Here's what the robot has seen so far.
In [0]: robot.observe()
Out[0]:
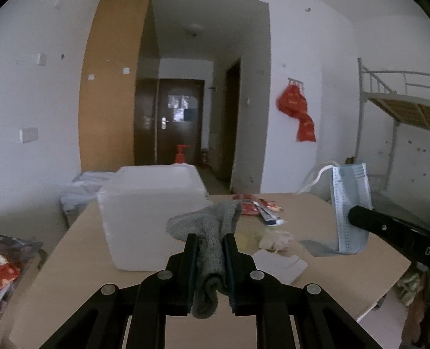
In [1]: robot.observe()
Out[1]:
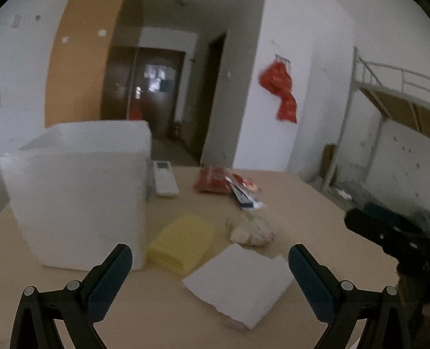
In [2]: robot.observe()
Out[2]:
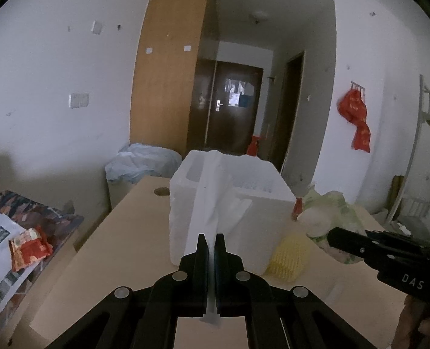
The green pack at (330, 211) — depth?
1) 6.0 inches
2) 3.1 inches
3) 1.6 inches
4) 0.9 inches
1
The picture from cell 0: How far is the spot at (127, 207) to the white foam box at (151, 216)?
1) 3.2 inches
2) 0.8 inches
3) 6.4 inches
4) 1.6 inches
4
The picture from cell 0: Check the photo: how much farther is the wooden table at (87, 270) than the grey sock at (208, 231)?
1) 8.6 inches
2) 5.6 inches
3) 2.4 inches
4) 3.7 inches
2
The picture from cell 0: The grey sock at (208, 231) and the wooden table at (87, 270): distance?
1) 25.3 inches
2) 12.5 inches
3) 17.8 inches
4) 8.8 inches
2
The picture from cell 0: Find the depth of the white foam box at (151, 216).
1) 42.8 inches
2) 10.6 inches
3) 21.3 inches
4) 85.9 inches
2
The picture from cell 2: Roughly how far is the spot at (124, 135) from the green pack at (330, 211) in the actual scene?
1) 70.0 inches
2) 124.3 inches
1
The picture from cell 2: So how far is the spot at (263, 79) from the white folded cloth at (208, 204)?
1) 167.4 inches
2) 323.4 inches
1
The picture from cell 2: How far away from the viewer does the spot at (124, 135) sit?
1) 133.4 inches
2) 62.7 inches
2
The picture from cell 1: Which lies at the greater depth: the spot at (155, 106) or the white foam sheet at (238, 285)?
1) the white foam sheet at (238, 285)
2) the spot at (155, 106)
2
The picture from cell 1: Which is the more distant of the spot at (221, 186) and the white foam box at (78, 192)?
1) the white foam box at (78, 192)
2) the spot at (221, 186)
2
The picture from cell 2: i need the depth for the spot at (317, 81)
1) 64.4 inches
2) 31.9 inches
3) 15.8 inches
1
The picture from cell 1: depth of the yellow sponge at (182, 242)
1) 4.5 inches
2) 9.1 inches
2
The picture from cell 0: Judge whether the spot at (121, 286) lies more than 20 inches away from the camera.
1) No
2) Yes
1
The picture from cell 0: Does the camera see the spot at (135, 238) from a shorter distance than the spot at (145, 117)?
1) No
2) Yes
2
